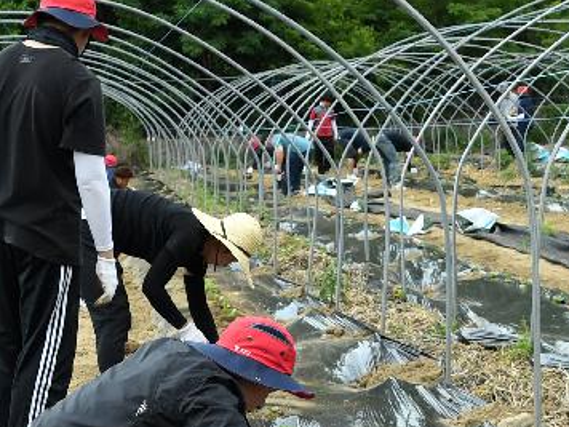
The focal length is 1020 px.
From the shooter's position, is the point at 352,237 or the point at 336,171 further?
the point at 352,237

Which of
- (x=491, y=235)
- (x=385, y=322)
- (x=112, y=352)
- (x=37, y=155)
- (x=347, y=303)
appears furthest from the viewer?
(x=491, y=235)

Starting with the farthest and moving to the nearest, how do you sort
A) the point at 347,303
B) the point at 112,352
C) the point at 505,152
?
the point at 505,152 > the point at 347,303 > the point at 112,352

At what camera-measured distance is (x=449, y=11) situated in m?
27.1

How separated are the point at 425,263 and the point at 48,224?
7.03 metres

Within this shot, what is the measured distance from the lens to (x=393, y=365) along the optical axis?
6.35 m

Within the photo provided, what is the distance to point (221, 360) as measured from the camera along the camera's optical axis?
301cm

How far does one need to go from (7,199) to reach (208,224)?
1274 mm

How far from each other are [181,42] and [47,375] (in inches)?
903

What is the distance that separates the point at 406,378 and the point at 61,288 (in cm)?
248

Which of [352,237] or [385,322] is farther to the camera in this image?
[352,237]

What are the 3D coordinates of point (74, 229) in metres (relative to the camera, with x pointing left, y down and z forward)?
(0.87, 0.07, 4.24)

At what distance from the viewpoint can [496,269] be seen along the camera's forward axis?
34.5ft

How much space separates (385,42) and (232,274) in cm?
1801

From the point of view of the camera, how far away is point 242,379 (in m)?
3.03

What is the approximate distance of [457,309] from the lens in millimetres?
8348

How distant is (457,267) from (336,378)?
4485 mm

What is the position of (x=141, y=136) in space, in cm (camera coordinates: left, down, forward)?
(419, -222, 3023)

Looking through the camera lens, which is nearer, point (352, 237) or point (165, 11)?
point (352, 237)

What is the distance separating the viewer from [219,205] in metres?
15.7

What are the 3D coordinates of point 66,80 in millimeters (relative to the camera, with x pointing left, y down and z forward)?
(870, -526, 4147)

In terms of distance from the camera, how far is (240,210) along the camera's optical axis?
14.6m

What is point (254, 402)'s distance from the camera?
10.2 ft
